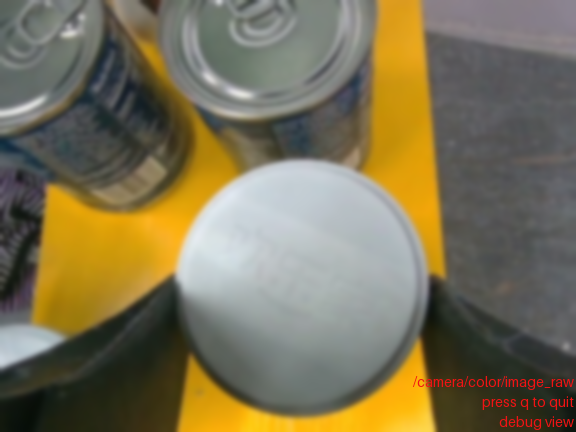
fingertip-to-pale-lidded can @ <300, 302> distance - 1.2 in
